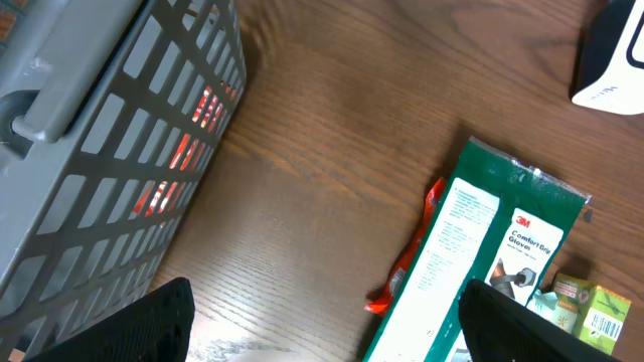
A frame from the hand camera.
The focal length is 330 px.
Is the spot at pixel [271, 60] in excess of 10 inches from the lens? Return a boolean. true
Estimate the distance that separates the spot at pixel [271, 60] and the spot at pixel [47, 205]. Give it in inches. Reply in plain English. Roughly 12.3 inches.
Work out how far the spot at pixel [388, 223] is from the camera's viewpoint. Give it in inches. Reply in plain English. That's 14.7 inches.
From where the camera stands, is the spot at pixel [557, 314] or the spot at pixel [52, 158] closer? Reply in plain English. Should be the spot at pixel [52, 158].
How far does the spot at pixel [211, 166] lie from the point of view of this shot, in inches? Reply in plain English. Its depth is about 14.4 inches.
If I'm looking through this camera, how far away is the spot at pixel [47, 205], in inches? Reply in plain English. I'd estimate 3.9 inches.
